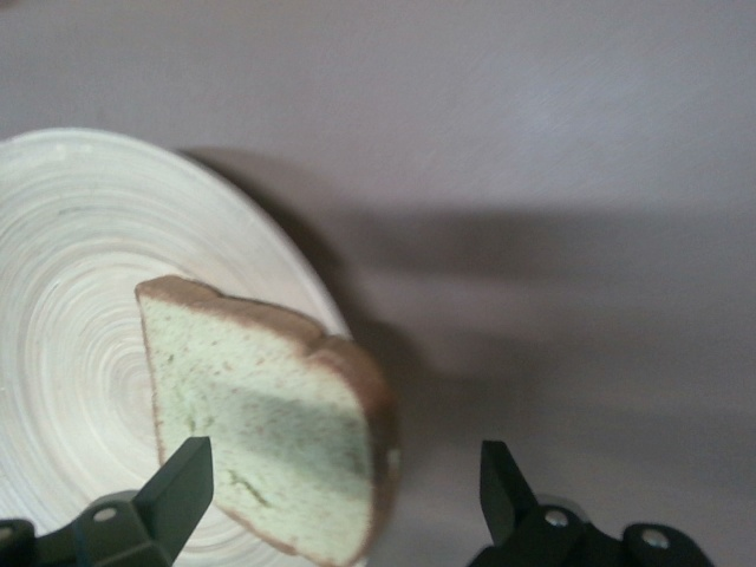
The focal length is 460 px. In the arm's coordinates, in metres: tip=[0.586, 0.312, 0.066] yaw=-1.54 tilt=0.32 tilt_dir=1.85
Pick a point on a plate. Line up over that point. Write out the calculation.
Plate: at (106, 212)
Spot straight below the gripper: (360, 437)
Error right in the image ≈ -0.135 m
Error up in the image ≈ 0.084 m
Image right, in the arm's axes = (cos(yaw), sin(yaw)) = (cos(-1.54), sin(-1.54)) = (0.031, -1.000)
Image up, in the arm's axes = (-sin(yaw), cos(yaw)) = (1.000, 0.031)
Move = error right × image right + error up × image up = -0.135 × (0.031, -1.000) + 0.084 × (1.000, 0.031) = (0.080, 0.138) m
New position = tip + move = (0.586, 0.312) + (0.080, 0.138) = (0.666, 0.450) m
Length of the move = √(0.080² + 0.138²) = 0.160 m
Lined up to begin with (within 0.02 m)? 0.160 ≥ 0.02, so no
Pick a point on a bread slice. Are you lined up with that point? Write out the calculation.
Bread slice: at (295, 406)
Spot straight below the gripper: (360, 437)
Error right in the image ≈ -0.029 m
Error up in the image ≈ 0.007 m
Image right, in the arm's axes = (cos(yaw), sin(yaw)) = (cos(-1.54), sin(-1.54)) = (0.031, -1.000)
Image up, in the arm's axes = (-sin(yaw), cos(yaw)) = (1.000, 0.031)
Move = error right × image right + error up × image up = -0.029 × (0.031, -1.000) + 0.007 × (1.000, 0.031) = (0.006, 0.029) m
New position = tip + move = (0.586, 0.312) + (0.006, 0.029) = (0.592, 0.341) m
Length of the move = √(0.006² + 0.029²) = 0.030 m
Lined up (within 0.02 m)? 0.030 ≥ 0.02, so no
